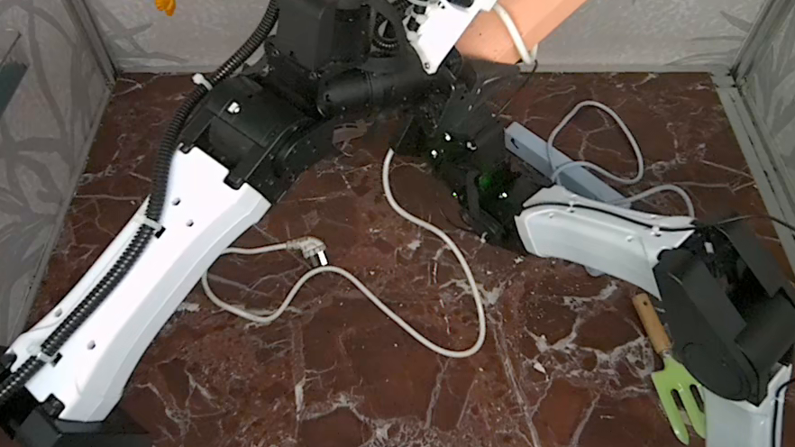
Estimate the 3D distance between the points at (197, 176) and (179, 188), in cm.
1.4
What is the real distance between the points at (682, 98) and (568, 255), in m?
0.67
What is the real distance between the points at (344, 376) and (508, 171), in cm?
36.7
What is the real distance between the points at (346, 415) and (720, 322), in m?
0.51
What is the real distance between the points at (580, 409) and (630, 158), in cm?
43.4
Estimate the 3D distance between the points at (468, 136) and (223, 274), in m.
0.48
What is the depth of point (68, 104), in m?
1.13
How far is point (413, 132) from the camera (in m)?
0.81
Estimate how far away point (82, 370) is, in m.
0.41
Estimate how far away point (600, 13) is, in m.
1.18
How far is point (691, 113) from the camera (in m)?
1.17
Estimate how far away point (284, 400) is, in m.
0.86
